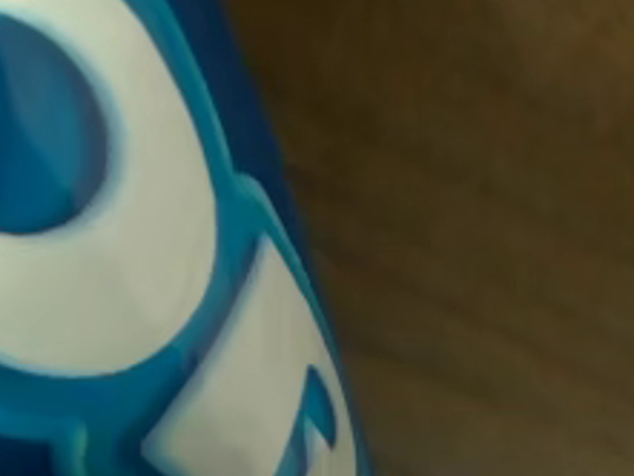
The distance from the camera to the point at (575,133) is 9.8 cm.
The actual distance between the point at (18,296) and the point at (595,167) is close to 6.8 cm.
From the lens, the point at (595,167) is about 9.9 cm away.
